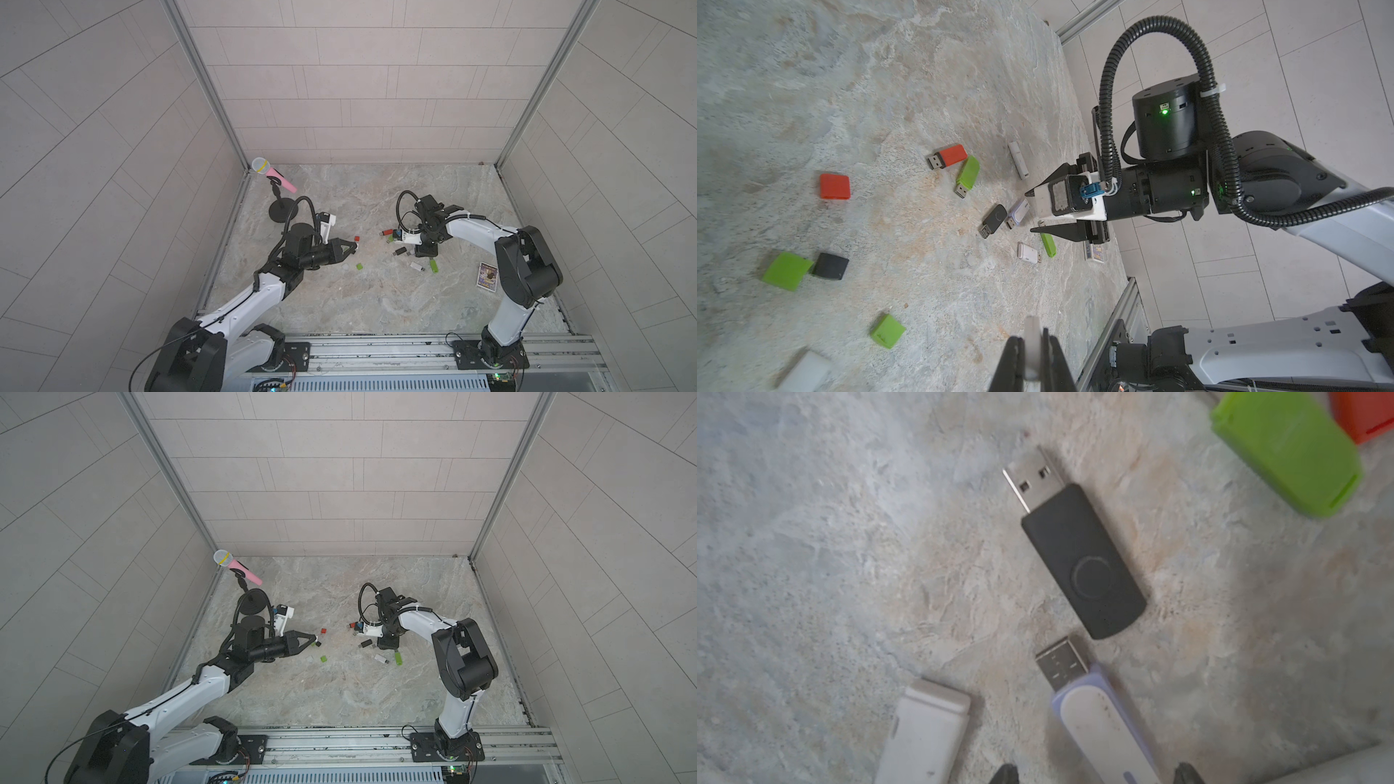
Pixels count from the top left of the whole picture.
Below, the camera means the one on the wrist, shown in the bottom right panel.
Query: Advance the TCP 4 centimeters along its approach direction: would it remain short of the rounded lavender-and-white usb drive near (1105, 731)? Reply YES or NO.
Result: NO
